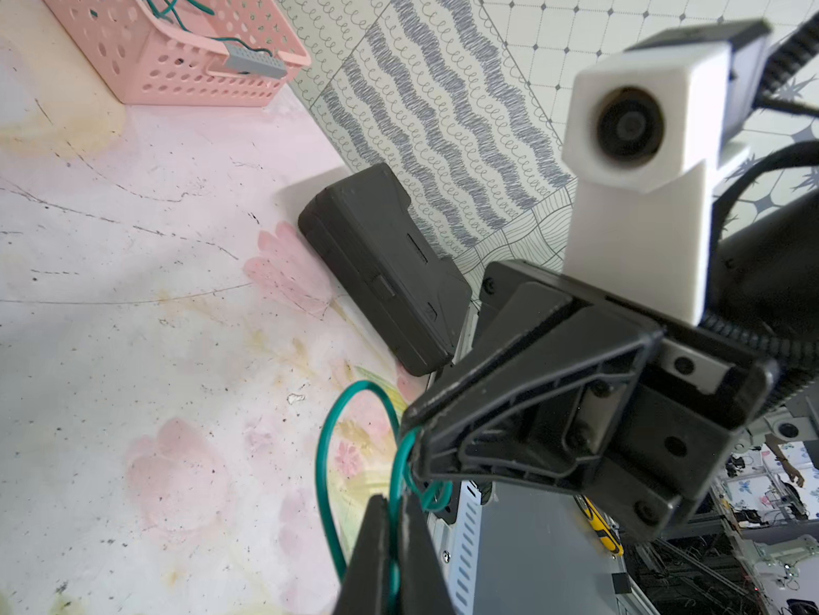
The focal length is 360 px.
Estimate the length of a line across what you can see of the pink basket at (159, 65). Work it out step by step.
Real size ~ 21.6 cm
Opposite edges: (83, 53), (307, 53)
Size in the image = 307 - 83 = 224 px
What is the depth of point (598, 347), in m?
0.111
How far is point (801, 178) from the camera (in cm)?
47.7
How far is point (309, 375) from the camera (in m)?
0.331
